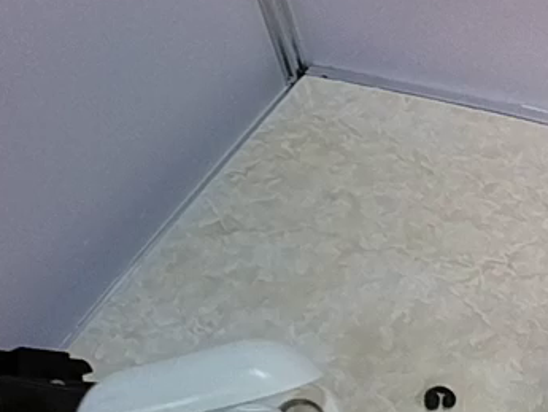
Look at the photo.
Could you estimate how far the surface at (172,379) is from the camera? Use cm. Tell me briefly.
The depth of the surface at (172,379) is 12.3 centimetres.
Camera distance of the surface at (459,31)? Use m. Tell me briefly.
From the lens, the surface at (459,31) is about 0.634 metres away.
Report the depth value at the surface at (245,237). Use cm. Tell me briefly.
Looking through the camera, the surface at (245,237) is about 62.6 centimetres away.
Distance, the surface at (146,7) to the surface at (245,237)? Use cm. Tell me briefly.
Straight-line distance, the surface at (146,7) to the surface at (245,237): 30.2 centimetres.
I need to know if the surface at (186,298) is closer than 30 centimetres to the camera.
No
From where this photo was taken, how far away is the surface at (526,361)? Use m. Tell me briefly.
The camera is separated from the surface at (526,361) by 0.434 metres.
